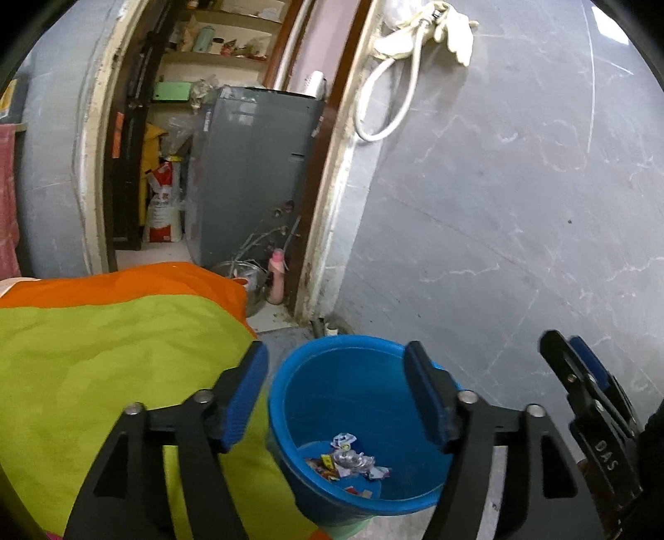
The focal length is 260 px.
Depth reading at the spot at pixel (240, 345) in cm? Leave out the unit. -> 20.3
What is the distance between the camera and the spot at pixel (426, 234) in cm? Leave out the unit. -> 64.6
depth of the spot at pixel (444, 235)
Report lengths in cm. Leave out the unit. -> 60.2
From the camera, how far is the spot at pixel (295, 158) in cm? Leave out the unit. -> 100.7
